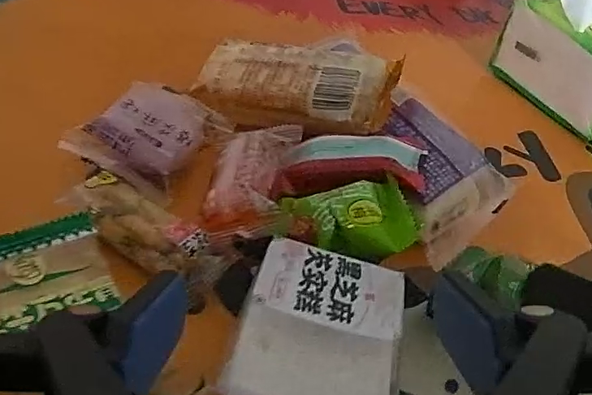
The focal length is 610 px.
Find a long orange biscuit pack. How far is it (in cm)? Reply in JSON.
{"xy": [294, 80], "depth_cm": 26.5}
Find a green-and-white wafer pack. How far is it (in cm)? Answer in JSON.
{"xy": [34, 275], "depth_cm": 16.9}
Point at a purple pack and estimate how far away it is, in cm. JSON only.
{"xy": [144, 137], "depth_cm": 23.1}
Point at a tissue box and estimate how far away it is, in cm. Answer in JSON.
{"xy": [582, 60], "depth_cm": 36.1}
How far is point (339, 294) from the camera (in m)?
0.185
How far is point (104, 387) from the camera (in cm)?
7.4
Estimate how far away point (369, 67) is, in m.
0.264
